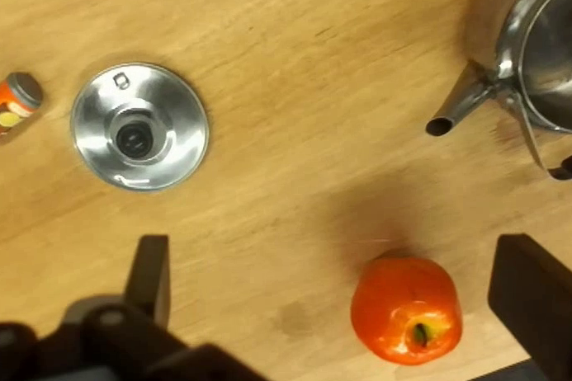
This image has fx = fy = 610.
Is there more horizontal room between the lid and the left edge of the photo than between it and the right edge? -> No
Pushing it away from the image centre, which direction does the lid go: left or right? -> Left
If the goal is to get the red-orange apple nearer the photo's vertical midline, should I tap its right or left side? -> Right
If the small orange-and-yellow cylinder located at (1, 110) drifted to the left in the image and the red-orange apple didn't move, would the two get closer horizontally? -> No
